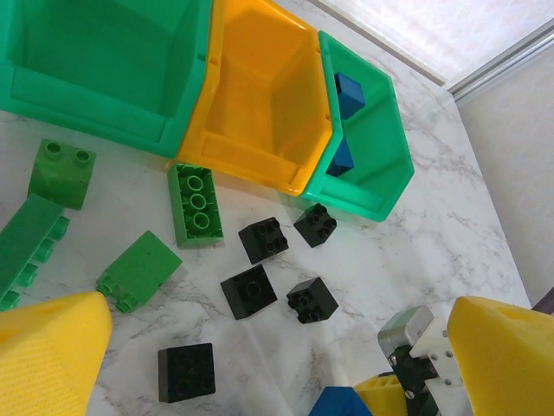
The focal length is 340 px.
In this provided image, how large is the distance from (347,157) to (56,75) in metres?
0.281

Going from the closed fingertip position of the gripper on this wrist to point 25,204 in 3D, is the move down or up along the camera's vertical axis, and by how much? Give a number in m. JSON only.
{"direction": "up", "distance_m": 0.031}

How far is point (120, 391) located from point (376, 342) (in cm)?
24.4

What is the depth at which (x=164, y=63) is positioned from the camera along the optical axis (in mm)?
324

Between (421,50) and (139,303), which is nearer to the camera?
(139,303)

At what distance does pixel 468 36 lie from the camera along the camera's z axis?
0.686 meters

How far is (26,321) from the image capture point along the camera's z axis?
74 millimetres

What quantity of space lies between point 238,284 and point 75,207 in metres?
0.126

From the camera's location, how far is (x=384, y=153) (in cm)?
39.4

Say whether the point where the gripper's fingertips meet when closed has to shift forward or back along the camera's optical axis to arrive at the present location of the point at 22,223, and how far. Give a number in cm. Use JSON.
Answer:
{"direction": "forward", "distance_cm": 9.0}

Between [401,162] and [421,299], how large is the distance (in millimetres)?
176

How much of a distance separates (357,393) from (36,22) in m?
0.393

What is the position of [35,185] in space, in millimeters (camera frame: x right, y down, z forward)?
(-150, -13, 209)

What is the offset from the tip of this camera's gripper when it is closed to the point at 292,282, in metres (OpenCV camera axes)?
(0.014, 0.040, 0.220)

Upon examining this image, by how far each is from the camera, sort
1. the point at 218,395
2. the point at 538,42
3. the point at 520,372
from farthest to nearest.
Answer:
the point at 538,42 > the point at 218,395 > the point at 520,372

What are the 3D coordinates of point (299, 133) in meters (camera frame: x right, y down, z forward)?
(0.023, -0.071, 0.329)

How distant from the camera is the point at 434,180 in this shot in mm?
567

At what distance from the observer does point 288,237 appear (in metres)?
0.333

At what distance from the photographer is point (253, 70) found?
39.3cm

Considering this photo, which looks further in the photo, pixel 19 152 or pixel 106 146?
pixel 106 146

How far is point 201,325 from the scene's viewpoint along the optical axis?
251 millimetres

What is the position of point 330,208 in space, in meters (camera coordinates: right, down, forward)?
(0.062, 0.002, 0.386)

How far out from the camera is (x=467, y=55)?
73.1 cm

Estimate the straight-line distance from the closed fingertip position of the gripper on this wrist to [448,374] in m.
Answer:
0.150

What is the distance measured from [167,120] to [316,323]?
217mm

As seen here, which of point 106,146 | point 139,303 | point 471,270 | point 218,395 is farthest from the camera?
point 471,270

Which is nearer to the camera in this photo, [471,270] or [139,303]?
[139,303]
